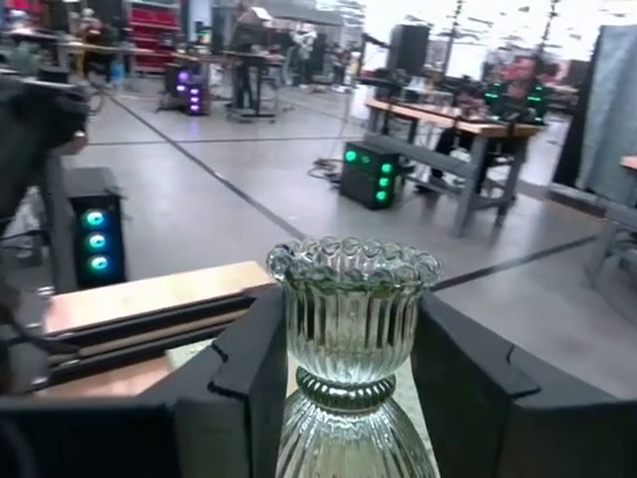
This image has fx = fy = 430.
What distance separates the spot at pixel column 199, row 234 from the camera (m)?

Approx. 2.909 metres.

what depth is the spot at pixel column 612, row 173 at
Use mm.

Approx. 3650 millimetres.

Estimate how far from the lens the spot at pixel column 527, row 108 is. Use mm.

Approx. 3442 millimetres.

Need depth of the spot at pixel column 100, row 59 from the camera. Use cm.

Approx. 662.5 centimetres.

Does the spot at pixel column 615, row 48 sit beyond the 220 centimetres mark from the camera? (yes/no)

Yes.

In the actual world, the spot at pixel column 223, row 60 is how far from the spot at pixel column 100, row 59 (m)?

Approx. 1.945 metres.

